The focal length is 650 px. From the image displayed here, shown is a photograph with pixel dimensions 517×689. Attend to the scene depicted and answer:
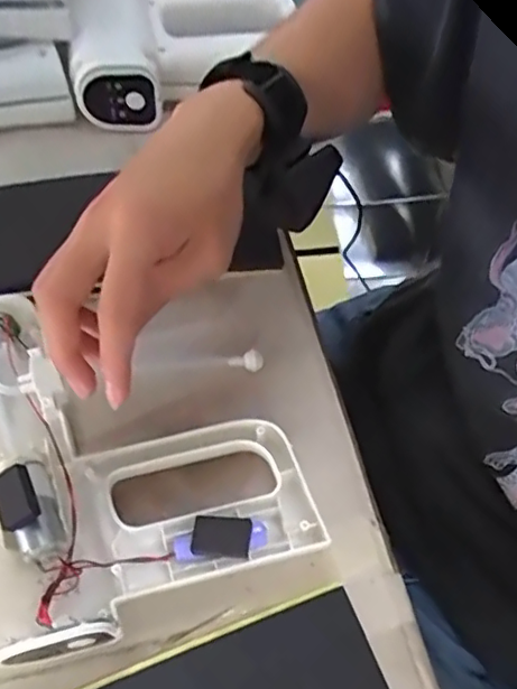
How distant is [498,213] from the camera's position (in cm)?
45.3

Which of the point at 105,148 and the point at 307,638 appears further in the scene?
the point at 105,148

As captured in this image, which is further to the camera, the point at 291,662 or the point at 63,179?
the point at 63,179

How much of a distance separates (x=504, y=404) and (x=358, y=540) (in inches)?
5.45

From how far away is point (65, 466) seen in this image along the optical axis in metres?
0.380

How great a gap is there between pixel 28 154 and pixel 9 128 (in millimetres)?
38

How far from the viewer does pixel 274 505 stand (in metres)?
0.361

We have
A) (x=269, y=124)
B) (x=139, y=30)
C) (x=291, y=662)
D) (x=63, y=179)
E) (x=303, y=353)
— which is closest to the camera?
(x=291, y=662)

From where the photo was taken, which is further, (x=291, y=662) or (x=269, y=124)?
(x=269, y=124)

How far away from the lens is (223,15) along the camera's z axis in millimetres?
565

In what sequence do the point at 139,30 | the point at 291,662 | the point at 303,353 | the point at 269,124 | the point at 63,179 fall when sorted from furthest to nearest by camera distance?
the point at 139,30 → the point at 63,179 → the point at 303,353 → the point at 269,124 → the point at 291,662

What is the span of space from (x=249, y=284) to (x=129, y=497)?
0.167 meters

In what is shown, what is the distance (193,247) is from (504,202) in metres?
0.232

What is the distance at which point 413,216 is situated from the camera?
4.486 ft

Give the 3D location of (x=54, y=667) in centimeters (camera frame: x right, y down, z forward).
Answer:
(-11.0, 17.3, 33.4)

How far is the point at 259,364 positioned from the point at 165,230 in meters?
0.130

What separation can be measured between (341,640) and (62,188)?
359 mm

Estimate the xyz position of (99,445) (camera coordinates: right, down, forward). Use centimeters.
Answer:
(-9.8, 6.3, 40.2)

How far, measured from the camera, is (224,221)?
13.57 inches

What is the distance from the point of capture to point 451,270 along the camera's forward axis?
513 mm

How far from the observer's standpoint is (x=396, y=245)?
55.50 inches

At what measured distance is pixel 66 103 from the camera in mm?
539

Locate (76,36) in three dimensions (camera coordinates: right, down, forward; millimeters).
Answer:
(-127, -215, 498)
